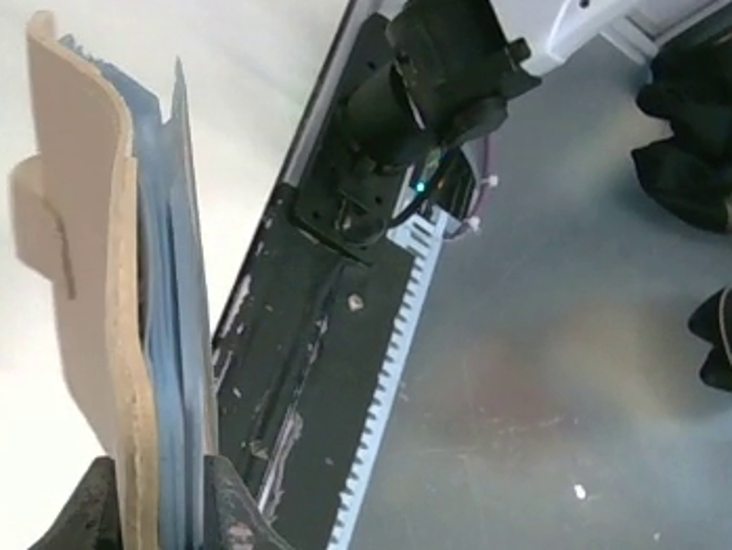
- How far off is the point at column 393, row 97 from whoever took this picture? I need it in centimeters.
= 60.9
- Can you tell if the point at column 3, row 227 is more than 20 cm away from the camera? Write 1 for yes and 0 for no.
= 1
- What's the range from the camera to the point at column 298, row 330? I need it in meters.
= 0.587
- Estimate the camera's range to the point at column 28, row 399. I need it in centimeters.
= 46.8
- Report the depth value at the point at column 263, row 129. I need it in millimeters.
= 628
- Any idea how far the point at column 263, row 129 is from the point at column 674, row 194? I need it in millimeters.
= 387
